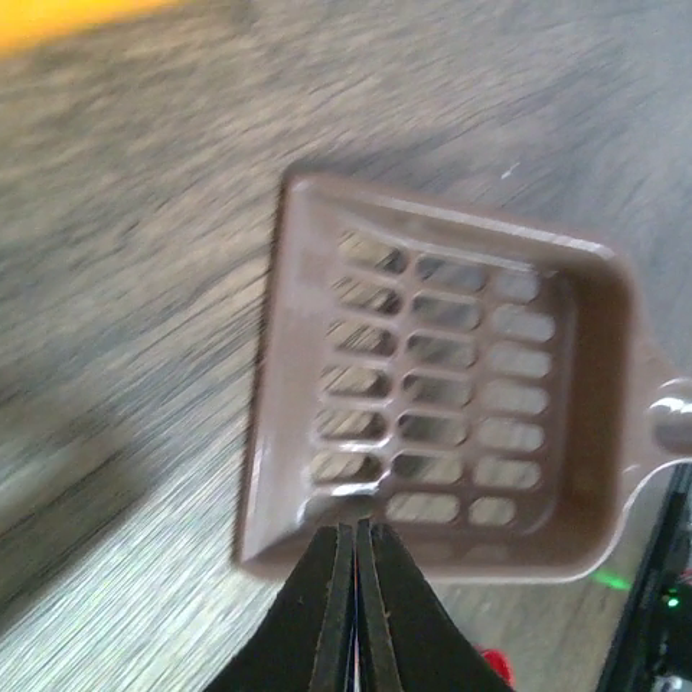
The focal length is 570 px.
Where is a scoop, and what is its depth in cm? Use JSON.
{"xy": [463, 392], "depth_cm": 17.3}
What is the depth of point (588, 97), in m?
0.251
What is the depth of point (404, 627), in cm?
5.9
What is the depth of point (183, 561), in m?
0.109
